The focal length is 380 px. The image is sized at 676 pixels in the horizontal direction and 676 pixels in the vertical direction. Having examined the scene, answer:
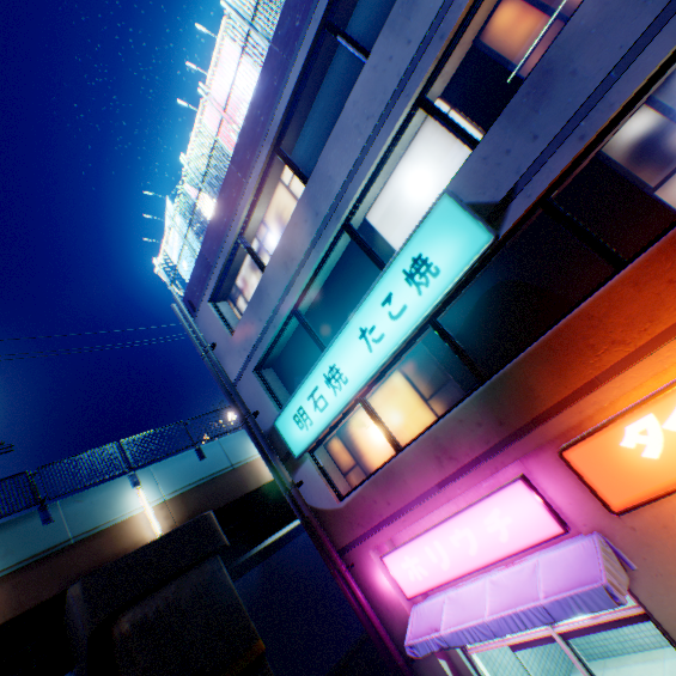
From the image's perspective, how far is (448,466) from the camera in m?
7.73

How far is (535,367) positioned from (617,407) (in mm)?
1289

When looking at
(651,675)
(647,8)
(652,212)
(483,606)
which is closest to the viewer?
(647,8)

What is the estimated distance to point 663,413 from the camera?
17.8ft

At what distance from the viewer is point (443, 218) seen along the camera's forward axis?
6.97 meters

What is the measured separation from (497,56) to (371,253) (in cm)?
390

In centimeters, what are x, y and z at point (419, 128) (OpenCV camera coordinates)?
(161, -414, 779)

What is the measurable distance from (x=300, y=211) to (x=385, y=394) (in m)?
4.90

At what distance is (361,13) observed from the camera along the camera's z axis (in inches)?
327

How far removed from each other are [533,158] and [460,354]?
134 inches

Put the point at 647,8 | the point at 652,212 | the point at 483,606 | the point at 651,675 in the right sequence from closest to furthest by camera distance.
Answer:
the point at 647,8 → the point at 652,212 → the point at 483,606 → the point at 651,675

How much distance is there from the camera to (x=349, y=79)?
28.6ft

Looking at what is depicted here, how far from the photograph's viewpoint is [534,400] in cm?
646

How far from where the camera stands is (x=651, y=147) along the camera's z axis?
5.56 metres

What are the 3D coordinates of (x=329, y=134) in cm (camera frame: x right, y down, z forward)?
(-21, -482, 931)

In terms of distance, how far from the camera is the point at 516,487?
273 inches

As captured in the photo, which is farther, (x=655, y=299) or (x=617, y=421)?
(x=617, y=421)

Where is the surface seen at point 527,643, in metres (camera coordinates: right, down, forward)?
(3.87, 6.27, 7.62)

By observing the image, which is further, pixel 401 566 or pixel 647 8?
pixel 401 566

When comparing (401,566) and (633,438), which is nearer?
(633,438)

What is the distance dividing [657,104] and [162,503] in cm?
1589

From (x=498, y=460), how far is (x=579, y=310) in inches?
118

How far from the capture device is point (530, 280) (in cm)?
685
